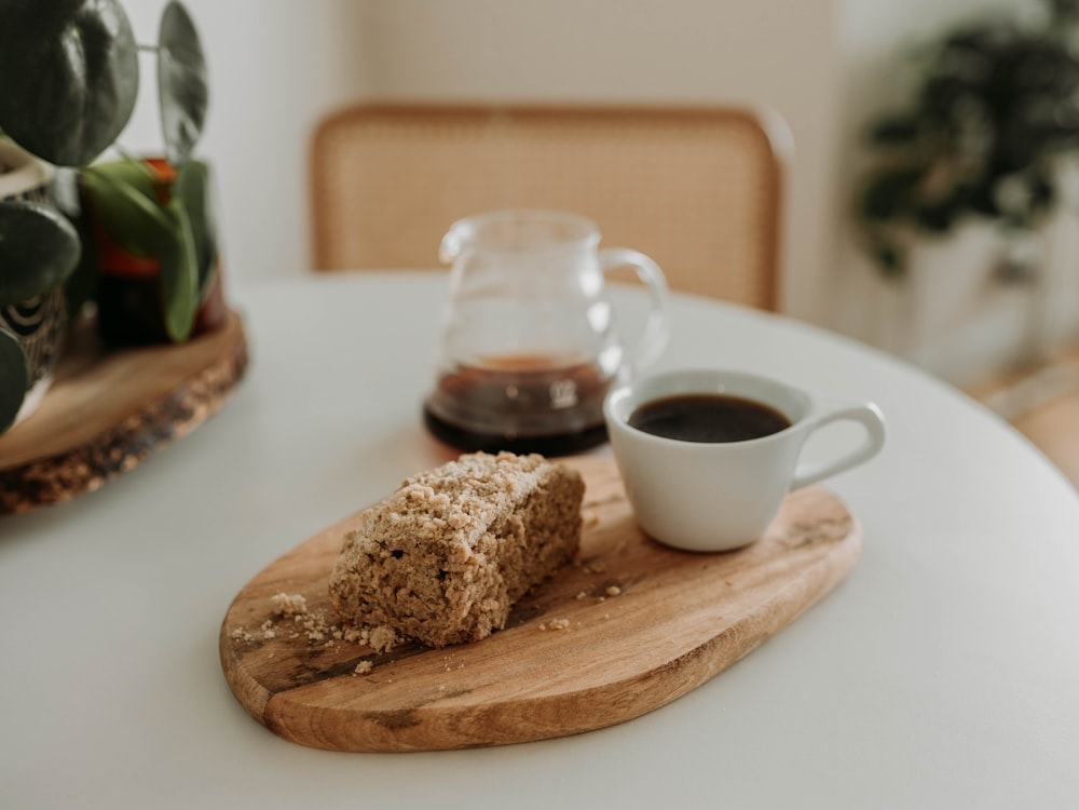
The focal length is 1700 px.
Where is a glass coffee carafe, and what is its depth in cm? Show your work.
Pixel: (534, 333)
Edge pixels: (497, 449), (569, 214)
Size in the image = √((569 − 497)² + (449 − 214)²) = 246 px
Physical size ≈ 12.0 cm
Distance from the camera = focal length × physical size ÷ size in the image = 1700 × 12.0 ÷ 246 = 82.9 cm
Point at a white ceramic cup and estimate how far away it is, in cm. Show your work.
Pixel: (724, 470)
Edge pixels: (623, 476), (884, 431)
Size in the image = √((884 − 623)² + (476 − 431)²) = 265 px
Physical size ≈ 10.9 cm
Distance from the camera = focal length × physical size ÷ size in the image = 1700 × 10.9 ÷ 265 = 69.9 cm
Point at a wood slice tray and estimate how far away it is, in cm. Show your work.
Pixel: (544, 643)
Edge pixels: (233, 690), (855, 561)
Size in the image = √((855 − 233)² + (690 − 561)²) = 635 px
Physical size ≈ 24.1 cm
Distance from the camera = focal length × physical size ÷ size in the image = 1700 × 24.1 ÷ 635 = 64.5 cm
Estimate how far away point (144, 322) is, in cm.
88.3
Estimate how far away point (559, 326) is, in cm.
83.4
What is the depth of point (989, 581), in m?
0.703
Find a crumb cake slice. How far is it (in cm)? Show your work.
Pixel: (459, 548)
Edge pixels: (336, 608), (584, 485)
Size in the image = √((584 − 336)² + (608 − 485)²) = 277 px
Physical size ≈ 10.6 cm
Distance from the camera = focal length × physical size ÷ size in the image = 1700 × 10.6 ÷ 277 = 65.1 cm
